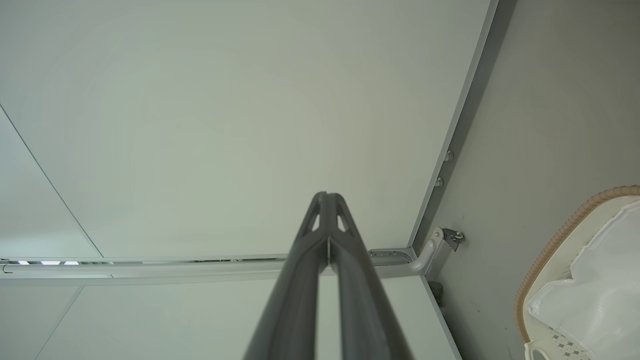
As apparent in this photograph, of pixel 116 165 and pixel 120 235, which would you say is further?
pixel 120 235

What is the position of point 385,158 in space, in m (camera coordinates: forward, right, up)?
(0.678, 0.186, 0.058)

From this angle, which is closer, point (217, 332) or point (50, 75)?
point (50, 75)

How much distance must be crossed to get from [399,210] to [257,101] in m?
0.54

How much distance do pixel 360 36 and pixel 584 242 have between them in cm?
50.2

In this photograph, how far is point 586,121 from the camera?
0.37 meters

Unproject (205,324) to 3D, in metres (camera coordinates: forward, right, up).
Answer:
(0.627, -0.296, -0.380)

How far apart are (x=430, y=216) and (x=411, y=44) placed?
572mm

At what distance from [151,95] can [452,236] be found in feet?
2.73

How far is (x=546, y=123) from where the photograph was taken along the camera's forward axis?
440mm

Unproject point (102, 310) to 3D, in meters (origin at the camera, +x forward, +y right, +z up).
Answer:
(0.629, -0.584, -0.354)

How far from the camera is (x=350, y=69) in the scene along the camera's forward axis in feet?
1.78

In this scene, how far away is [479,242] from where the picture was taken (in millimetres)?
628

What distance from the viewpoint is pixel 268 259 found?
2.817ft

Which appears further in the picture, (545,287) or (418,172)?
(418,172)

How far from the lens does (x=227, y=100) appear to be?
55.3 centimetres

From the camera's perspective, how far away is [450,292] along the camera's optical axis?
0.75 m

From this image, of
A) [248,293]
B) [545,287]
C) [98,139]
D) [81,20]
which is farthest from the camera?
[248,293]

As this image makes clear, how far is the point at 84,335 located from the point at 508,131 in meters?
1.13

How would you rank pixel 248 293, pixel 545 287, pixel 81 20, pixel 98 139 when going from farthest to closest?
1. pixel 248 293
2. pixel 98 139
3. pixel 81 20
4. pixel 545 287

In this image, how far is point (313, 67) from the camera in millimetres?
536

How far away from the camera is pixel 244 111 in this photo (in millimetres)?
573

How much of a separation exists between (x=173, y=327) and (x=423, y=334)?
65.6 cm
